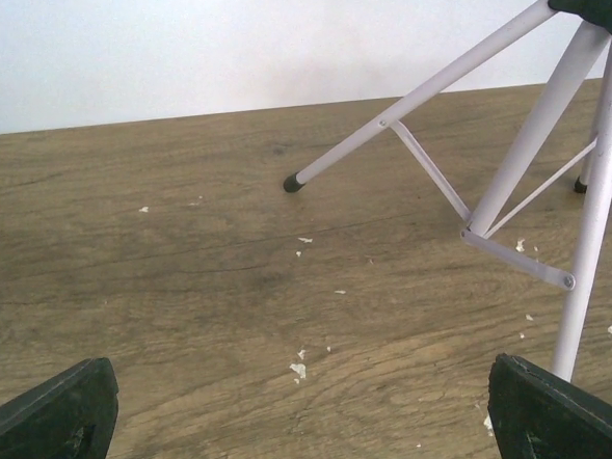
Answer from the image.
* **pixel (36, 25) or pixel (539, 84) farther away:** pixel (539, 84)
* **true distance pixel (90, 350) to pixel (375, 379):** 0.25 m
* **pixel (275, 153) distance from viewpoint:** 0.52 m
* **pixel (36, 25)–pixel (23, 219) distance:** 0.21 m
